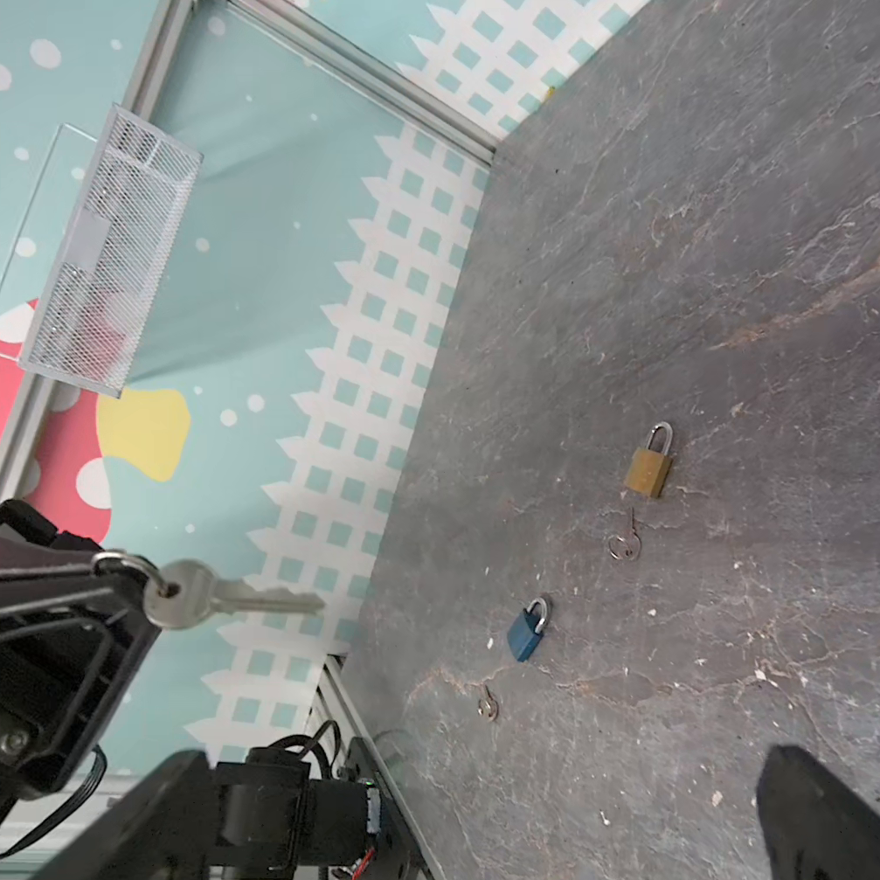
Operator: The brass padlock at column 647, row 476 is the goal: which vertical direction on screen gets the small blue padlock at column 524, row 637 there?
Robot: up
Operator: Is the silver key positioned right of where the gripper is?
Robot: Nope
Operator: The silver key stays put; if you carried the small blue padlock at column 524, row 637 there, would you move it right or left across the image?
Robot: left
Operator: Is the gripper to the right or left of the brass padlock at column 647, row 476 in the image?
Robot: left
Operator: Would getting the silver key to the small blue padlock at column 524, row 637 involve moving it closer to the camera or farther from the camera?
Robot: farther
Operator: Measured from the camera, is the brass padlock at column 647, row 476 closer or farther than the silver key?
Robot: farther
